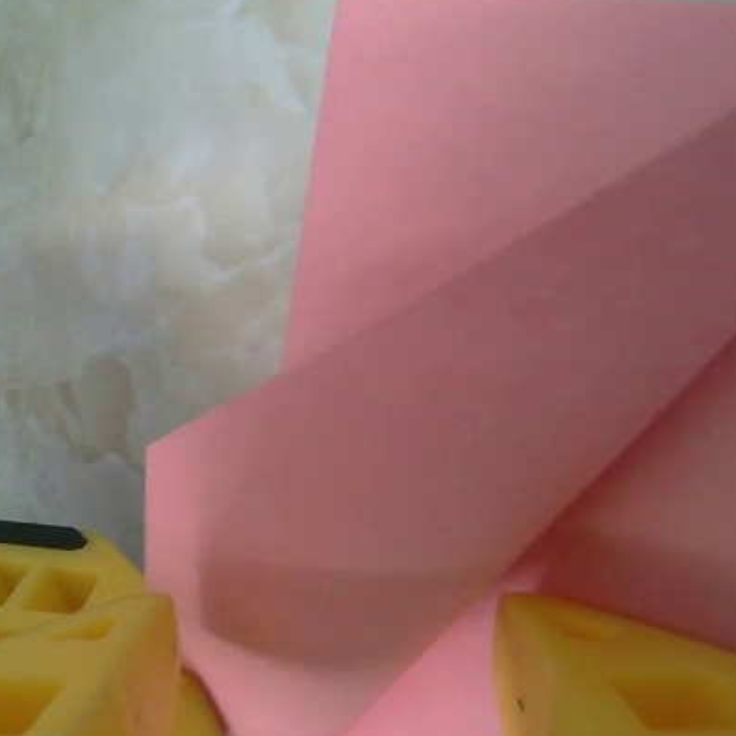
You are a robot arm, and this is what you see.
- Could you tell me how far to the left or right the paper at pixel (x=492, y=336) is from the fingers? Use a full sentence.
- Laterally, the paper at pixel (x=492, y=336) lies away from the gripper tips by 1.7 cm right.
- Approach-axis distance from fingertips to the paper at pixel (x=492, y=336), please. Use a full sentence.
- The axial distance from the jaws to the paper at pixel (x=492, y=336) is 0.7 cm.
